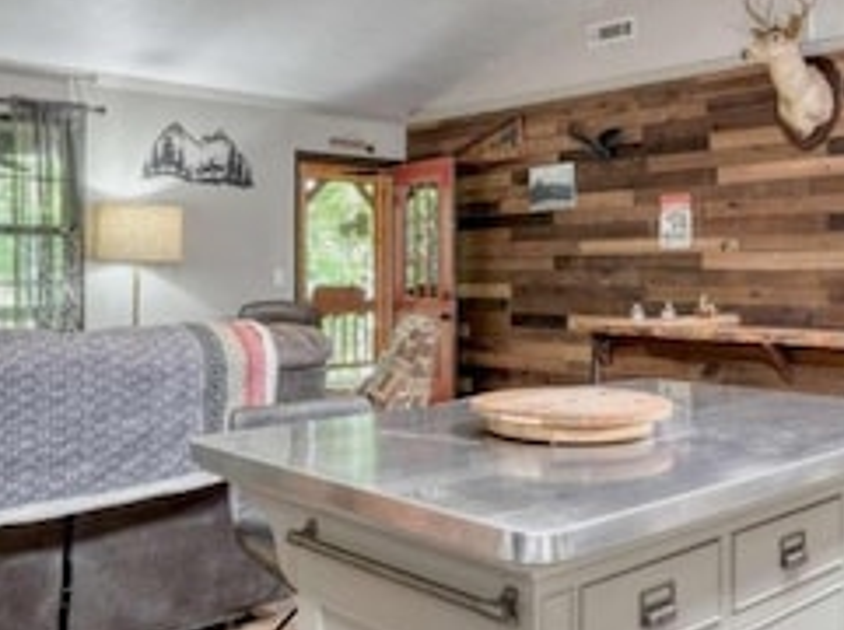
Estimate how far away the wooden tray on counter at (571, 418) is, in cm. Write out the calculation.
Endpoints: (472, 414), (672, 414)
Physical size ≈ 37.2 cm
Size in pixels = 672 − 472 = 200 px
Focal length ≈ 960 px
Depth = focal length × physical size / size in pixels = 960 × 37.2 / 200 = 178.6 cm
